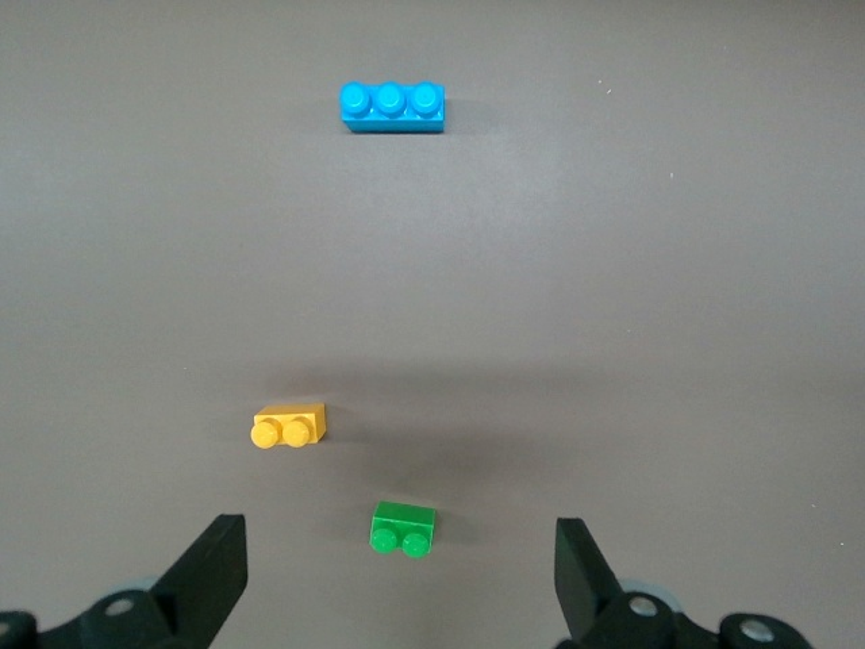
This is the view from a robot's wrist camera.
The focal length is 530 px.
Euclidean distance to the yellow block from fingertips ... 362 millimetres
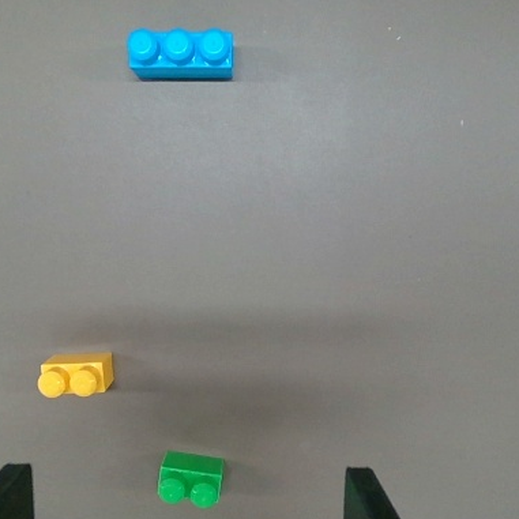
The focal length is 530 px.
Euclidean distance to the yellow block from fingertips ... 362 millimetres
